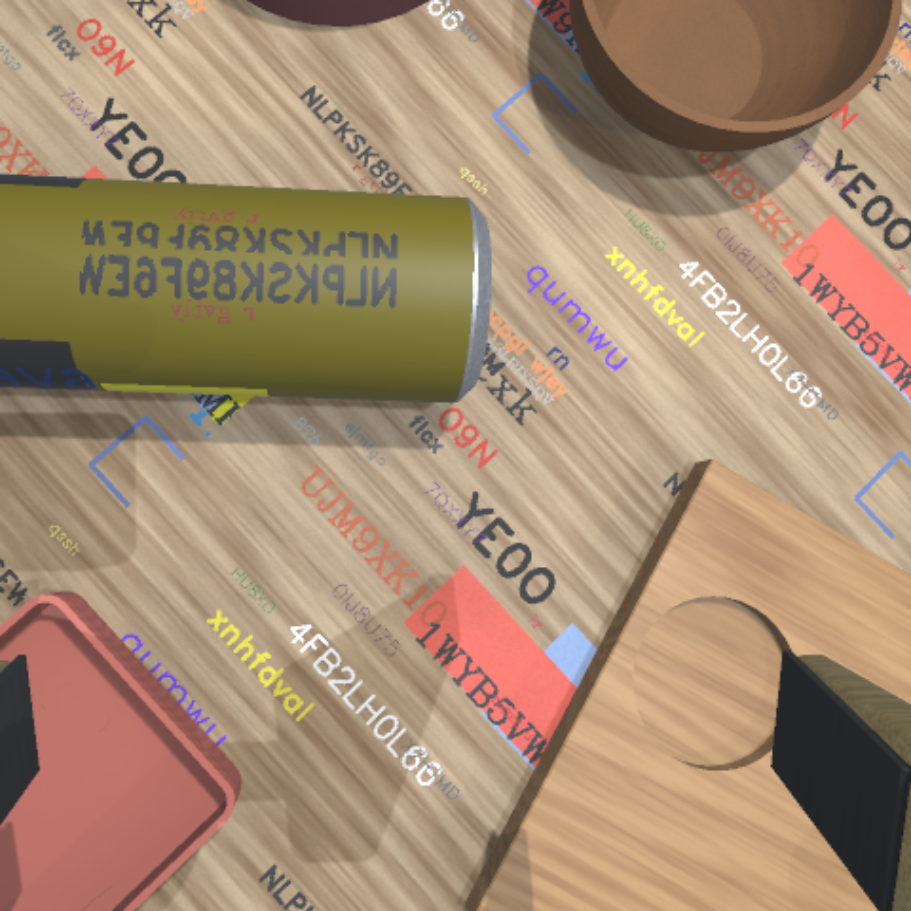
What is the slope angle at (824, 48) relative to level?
Roughly 61 degrees.
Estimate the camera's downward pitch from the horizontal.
Roughly 79 degrees.
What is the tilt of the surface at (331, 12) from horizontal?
Roughly 90 degrees.
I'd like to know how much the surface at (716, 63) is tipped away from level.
Roughly 0 degrees.
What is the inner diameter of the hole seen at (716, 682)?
Roughly 5 cm.
